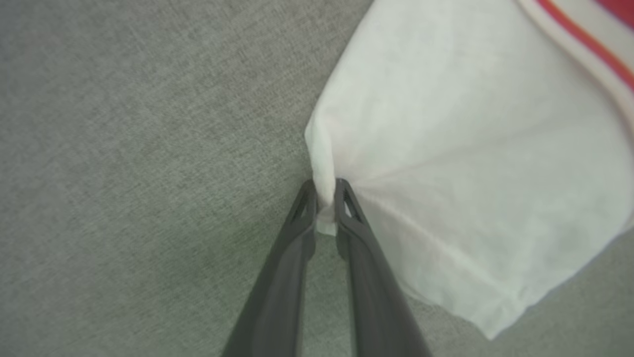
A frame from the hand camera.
How far is the spot at pixel [514, 328] from where the picture was taken? -> 116 millimetres.
What depth does the camera see the spot at pixel [526, 307] at? -> 112 millimetres.
Please tell me the depth of the spot at pixel [319, 289] as seen from the camera. -> 103 millimetres.
distance from camera to the spot at pixel [380, 116]? -> 92 millimetres.
